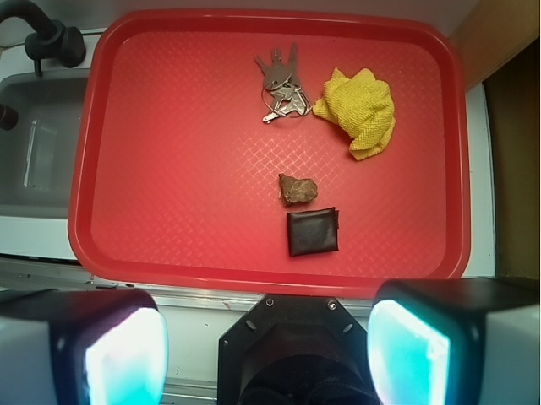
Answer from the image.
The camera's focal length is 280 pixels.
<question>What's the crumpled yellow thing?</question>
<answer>A cloth</answer>
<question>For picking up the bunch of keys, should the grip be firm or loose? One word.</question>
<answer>Firm</answer>
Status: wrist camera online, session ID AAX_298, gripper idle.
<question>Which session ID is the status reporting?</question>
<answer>The session ID is AAX_298.</answer>
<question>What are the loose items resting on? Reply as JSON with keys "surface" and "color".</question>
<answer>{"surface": "tray", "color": "red"}</answer>
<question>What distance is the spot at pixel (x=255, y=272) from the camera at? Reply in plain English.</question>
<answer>Looks like 28.5 cm.</answer>
